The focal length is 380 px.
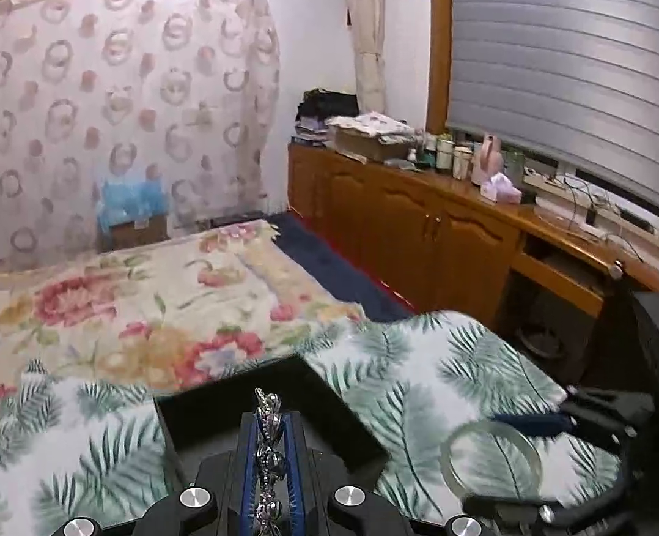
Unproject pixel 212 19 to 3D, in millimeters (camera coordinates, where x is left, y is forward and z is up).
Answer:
(559, 1671, 1399)

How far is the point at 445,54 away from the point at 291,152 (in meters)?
1.120

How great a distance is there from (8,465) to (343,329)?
75.7 cm

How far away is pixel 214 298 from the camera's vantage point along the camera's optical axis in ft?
3.298

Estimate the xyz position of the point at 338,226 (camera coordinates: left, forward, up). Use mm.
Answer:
(-51, 2061, 226)

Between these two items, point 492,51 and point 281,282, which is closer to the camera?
point 281,282

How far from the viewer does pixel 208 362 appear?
0.747 meters

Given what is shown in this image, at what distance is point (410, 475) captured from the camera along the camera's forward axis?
0.891 feet

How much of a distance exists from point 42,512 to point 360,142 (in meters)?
1.849

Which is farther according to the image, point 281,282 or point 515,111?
point 515,111

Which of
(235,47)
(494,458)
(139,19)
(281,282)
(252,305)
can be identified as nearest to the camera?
(494,458)

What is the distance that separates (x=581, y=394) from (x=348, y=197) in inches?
70.23

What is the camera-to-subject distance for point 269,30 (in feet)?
6.154

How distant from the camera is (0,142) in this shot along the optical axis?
123.9 cm

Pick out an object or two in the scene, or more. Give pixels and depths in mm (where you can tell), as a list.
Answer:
- silver chain bracelet [268,464]
- wooden cabinet [425,232]: 1577 mm
- open black box [333,403]: 275 mm

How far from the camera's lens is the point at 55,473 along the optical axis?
0.211 m

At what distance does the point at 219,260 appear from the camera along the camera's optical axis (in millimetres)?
1219

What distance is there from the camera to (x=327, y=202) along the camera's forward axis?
82.29 inches
